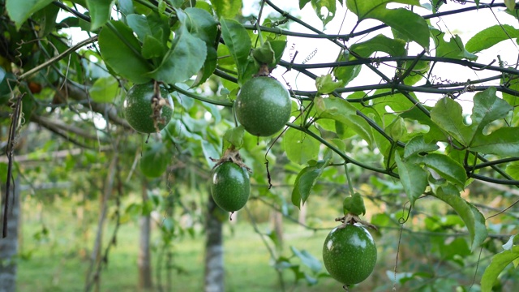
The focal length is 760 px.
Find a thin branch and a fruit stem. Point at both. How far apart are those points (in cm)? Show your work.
Thin branch: pixel (58, 57), depth ≈ 81.1 cm
Fruit stem: pixel (349, 179), depth ≈ 83.8 cm
Difference in the image plane ≈ 34.0 cm
Depth difference = 83.8 - 81.1 = 2.7 cm
Straight-line distance = √(difference in the image plane² + depth difference²) = √(34.0² + 2.7²) = 34.1 cm
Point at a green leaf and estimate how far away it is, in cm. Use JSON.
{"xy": [478, 117], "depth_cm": 79.3}
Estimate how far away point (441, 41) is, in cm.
88.0
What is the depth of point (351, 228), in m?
0.848
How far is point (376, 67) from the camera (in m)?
0.870
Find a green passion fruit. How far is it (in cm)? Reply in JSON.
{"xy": [349, 254], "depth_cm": 83.1}
